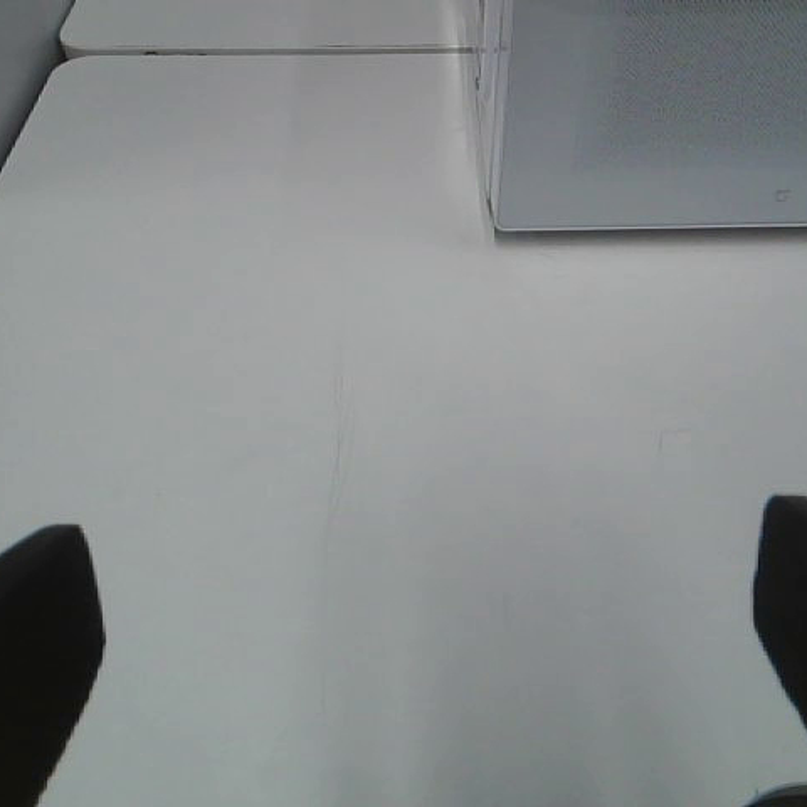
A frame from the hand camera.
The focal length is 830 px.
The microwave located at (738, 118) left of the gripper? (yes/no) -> No.
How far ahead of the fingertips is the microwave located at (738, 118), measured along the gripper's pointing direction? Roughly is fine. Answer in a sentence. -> For the fingertips to be even with the microwave located at (738, 118), the arm must advance 39 centimeters.
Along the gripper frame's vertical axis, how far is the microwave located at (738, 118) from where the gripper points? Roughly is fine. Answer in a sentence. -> In the end effector frame, the vertical misalignment between the approach axis and the microwave located at (738, 118) is 4 centimeters up.
